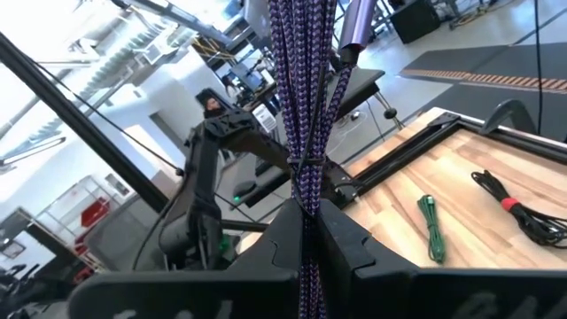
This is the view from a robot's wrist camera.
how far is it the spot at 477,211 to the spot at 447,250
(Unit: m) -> About 0.092 m
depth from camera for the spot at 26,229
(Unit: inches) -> About 171.6 in
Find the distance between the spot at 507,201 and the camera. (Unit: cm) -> About 45.5 cm
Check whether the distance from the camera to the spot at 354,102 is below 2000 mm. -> Yes
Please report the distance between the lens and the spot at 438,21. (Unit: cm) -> About 467.8 cm
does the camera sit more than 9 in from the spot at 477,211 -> Yes
